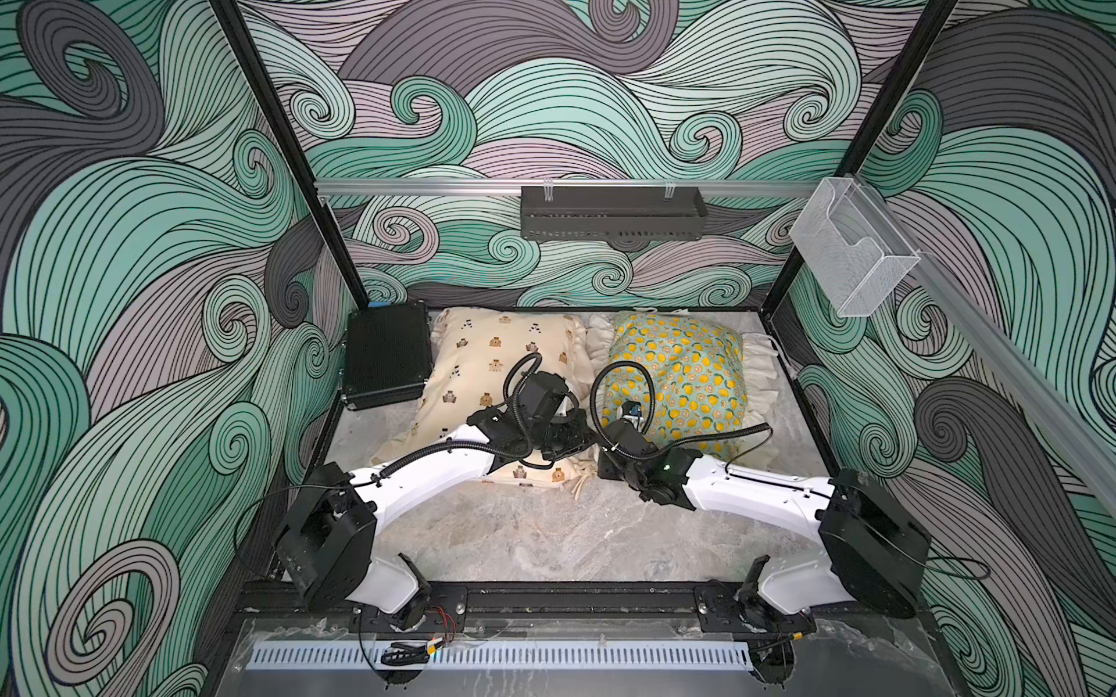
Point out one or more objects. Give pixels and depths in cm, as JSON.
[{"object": "white slotted cable duct", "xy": [726, 653], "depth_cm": 70.9}, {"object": "black base rail", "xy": [448, 610], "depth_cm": 73.9}]
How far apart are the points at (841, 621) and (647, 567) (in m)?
0.332
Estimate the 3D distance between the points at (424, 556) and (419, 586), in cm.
18.1
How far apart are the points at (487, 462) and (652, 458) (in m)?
0.264
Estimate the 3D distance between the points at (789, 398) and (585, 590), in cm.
67.4
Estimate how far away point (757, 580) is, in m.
0.652
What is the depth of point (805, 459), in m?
0.946
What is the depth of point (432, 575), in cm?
78.9
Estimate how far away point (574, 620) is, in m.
0.739
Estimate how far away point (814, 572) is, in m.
0.529
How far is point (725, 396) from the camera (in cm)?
95.1
